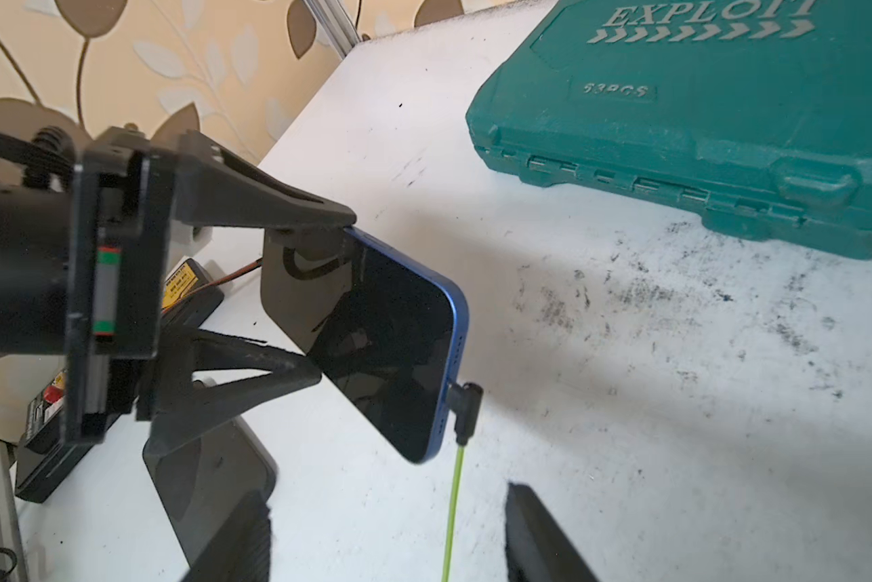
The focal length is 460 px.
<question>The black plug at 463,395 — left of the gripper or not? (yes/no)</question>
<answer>No</answer>
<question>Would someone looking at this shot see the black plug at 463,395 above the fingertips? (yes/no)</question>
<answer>Yes.</answer>
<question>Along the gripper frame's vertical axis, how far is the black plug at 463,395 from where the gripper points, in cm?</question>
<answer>It's 2.7 centimetres down in the gripper's frame.</answer>
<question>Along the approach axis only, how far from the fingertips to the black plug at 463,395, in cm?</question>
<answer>That'd be 6.4 centimetres.</answer>
